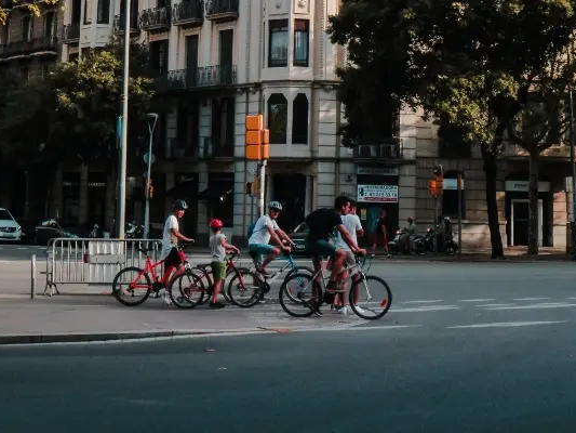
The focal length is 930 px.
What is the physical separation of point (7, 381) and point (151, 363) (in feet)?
5.49

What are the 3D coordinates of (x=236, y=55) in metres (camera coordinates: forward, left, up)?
(44.56, 2.48, 7.68)

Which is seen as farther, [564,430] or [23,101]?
[23,101]

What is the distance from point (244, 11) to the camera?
44.3 metres

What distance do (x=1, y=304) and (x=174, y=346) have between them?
538cm

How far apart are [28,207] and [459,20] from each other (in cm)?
3083

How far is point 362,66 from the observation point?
1352 inches

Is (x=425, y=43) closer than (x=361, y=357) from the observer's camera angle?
No

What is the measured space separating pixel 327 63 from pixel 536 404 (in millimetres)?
36390

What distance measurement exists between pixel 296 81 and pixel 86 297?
26.9 metres

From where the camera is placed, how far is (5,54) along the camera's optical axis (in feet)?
184

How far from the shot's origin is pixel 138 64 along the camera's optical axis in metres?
46.3

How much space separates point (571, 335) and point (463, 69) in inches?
817

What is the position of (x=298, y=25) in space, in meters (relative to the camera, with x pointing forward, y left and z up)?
(42.73, -0.49, 8.74)

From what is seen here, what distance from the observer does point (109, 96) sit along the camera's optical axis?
147 ft

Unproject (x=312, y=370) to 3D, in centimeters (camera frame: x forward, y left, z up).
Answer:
(904, -24, -149)

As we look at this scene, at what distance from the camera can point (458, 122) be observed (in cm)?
3112

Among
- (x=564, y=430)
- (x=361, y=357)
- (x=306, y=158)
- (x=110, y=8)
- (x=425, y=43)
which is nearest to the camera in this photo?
(x=564, y=430)

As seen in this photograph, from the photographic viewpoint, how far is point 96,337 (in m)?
11.6

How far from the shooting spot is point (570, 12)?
102 feet

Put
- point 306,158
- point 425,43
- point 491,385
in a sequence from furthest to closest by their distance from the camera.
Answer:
point 306,158 > point 425,43 > point 491,385

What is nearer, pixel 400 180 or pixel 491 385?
pixel 491 385

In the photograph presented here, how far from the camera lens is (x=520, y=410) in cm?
712
